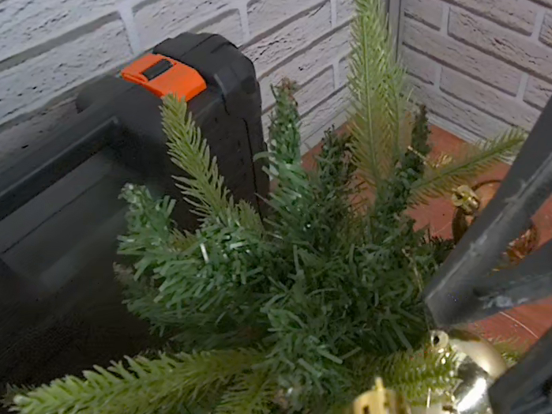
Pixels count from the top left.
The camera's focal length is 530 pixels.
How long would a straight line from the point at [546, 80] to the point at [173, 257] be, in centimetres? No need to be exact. 71 cm
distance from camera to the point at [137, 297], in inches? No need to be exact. 11 in
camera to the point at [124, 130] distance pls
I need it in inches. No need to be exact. 17 in
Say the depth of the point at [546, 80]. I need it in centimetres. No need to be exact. 75 cm
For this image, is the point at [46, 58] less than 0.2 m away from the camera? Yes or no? no
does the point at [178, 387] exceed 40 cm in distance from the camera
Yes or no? no
